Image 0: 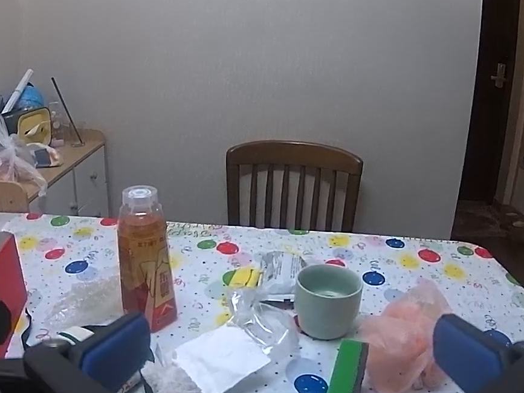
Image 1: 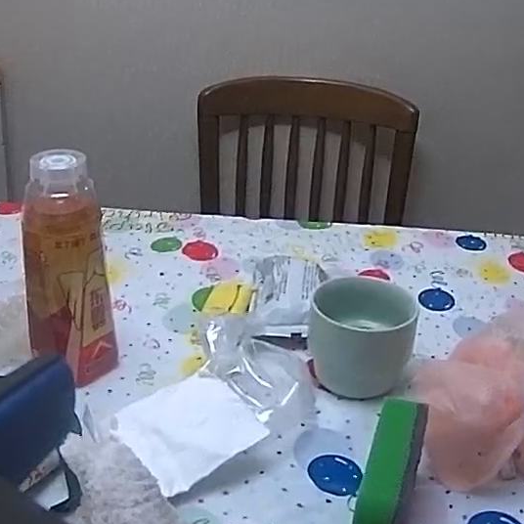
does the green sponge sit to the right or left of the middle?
right
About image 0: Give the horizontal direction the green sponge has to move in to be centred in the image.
left
